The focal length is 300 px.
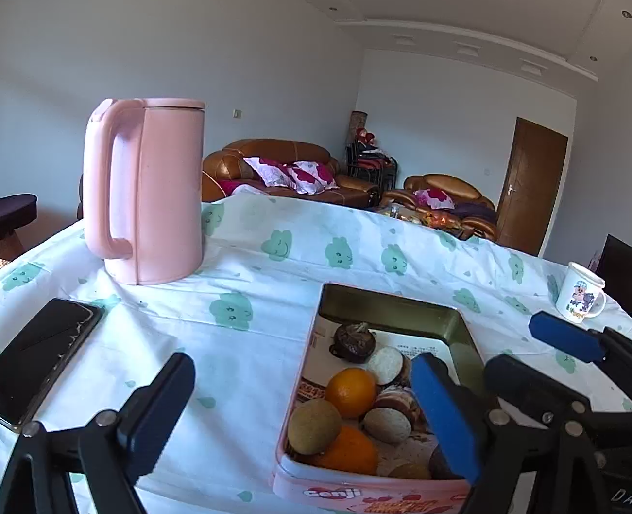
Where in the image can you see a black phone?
[37,360]

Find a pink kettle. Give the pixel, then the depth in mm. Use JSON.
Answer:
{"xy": [146, 190], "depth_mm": 277}

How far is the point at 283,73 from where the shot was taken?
9.834ft

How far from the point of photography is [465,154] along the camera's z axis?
3.870 m

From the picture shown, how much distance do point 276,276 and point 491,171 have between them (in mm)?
4483

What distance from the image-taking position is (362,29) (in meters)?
3.375

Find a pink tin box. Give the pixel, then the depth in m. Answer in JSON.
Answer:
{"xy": [372, 495], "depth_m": 0.114}

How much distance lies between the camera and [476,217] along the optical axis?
3.363 meters

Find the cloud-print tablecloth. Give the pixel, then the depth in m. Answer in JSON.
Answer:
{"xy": [261, 283], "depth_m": 0.339}

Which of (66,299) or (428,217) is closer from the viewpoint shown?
(66,299)

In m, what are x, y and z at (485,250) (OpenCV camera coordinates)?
(0.329, -0.017, 0.509)

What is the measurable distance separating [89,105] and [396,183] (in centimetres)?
421.5

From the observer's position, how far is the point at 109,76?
1.485 m

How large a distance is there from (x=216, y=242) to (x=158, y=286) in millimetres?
129

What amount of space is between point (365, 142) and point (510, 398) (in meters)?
4.607

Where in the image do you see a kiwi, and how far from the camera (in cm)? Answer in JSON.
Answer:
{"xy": [314, 425], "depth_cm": 12.6}

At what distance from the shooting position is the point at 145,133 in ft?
0.826

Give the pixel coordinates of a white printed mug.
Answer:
(579,293)

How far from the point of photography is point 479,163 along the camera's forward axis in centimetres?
378.6

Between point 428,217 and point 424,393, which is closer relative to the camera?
point 424,393

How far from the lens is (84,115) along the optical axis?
145.8 centimetres

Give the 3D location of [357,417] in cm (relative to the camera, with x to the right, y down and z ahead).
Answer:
(3.2, 11.7, 19.5)

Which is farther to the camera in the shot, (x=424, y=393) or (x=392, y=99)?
(x=392, y=99)
